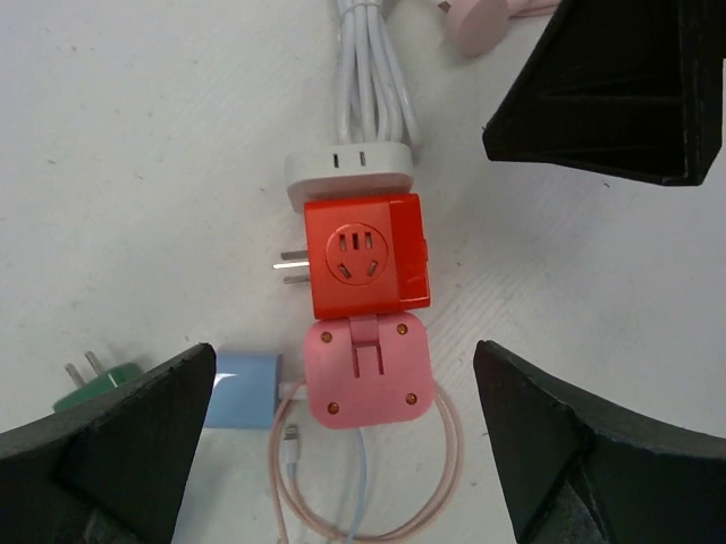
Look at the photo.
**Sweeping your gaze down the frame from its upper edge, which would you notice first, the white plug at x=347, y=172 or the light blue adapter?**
the white plug

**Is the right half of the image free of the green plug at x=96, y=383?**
yes

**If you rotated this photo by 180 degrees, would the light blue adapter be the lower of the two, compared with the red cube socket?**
no

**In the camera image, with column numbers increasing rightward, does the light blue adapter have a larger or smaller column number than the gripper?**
smaller

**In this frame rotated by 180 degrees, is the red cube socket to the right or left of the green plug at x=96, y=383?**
left

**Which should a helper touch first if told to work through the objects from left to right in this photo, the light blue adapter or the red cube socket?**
the light blue adapter

